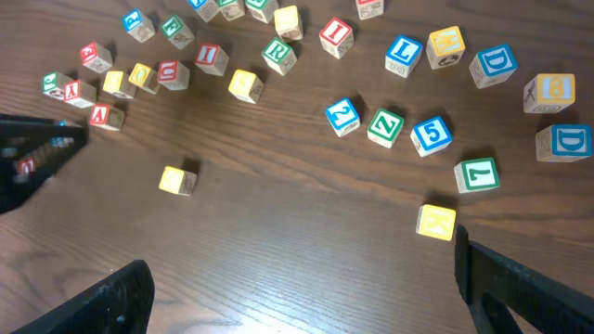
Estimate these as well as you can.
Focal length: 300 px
Operator check: the blue-faced cube @ (432, 138) left or right of TCP? Answer in a sentence.
For alignment with the blue-faced cube @ (432, 138), the direction of travel is right.
Compute the distance from the fingertips to the yellow block @ (446, 40). Tell me briefly.
The yellow block @ (446, 40) lies roughly 33.3 centimetres from the fingertips.
If I wanted my jaws lined up with the yellow cube @ (436, 221), how far would I slide sideways? Answer in a sentence.
The lateral offset of the yellow cube @ (436, 221) from the gripper fingertips is 14.0 centimetres right.
The yellow cube @ (436, 221): still ahead of the fingertips after they advance 40 centimetres in the direction they face?
no
